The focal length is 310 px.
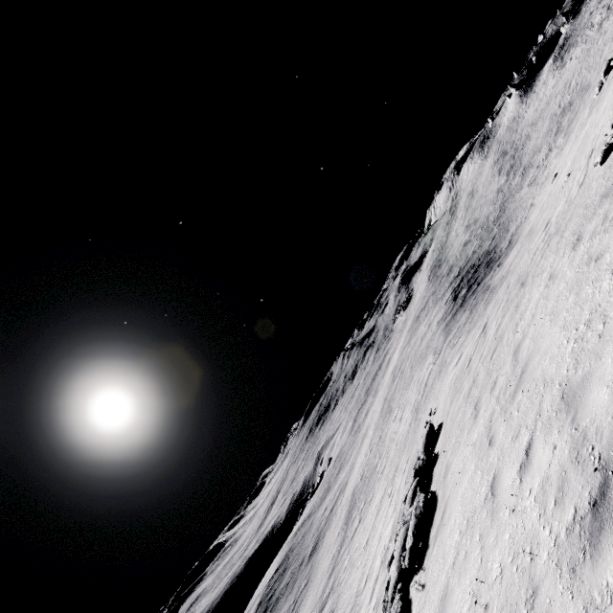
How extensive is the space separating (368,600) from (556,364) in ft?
68.5

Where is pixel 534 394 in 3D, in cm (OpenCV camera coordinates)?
(413, 159, 555)

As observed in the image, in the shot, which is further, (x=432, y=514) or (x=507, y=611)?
(x=432, y=514)

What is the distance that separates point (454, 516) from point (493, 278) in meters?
22.9

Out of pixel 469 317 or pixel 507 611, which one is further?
pixel 469 317

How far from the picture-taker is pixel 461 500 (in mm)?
6691

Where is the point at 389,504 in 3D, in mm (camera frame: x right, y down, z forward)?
(6065, 14479, 22438)

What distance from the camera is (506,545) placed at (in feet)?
13.7

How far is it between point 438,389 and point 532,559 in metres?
17.8

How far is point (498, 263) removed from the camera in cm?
2784

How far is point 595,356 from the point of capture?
4.15 meters

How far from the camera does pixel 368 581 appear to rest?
1970 centimetres

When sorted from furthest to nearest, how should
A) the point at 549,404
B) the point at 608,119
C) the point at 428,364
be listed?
the point at 428,364
the point at 608,119
the point at 549,404

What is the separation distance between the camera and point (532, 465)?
14.7 feet

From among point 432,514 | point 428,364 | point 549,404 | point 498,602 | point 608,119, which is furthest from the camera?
point 428,364

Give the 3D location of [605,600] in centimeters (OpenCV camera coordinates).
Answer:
(234, 230, 240)

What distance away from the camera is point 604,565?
255 cm

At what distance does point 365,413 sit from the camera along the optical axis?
79.2 m

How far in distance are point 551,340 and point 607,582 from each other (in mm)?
4528

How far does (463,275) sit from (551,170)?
54.2ft

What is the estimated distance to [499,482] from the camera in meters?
5.27

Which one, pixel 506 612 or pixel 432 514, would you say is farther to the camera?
pixel 432 514

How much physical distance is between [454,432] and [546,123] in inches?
2540
